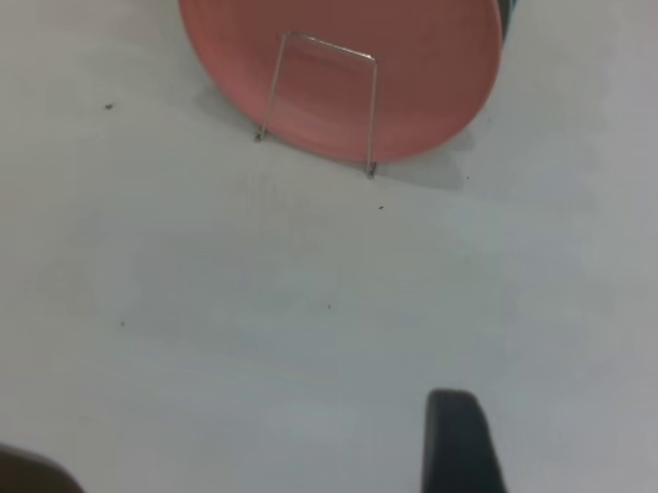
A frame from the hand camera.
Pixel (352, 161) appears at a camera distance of 54.1 cm.
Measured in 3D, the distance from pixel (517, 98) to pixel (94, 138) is 31.6 cm.
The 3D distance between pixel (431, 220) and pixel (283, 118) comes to 12.8 cm.
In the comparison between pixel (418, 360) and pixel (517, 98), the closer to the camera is pixel (418, 360).
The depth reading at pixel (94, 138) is 52.9 cm.
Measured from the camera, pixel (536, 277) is 50.5 cm away.
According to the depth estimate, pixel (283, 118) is 54.0 cm from the camera.
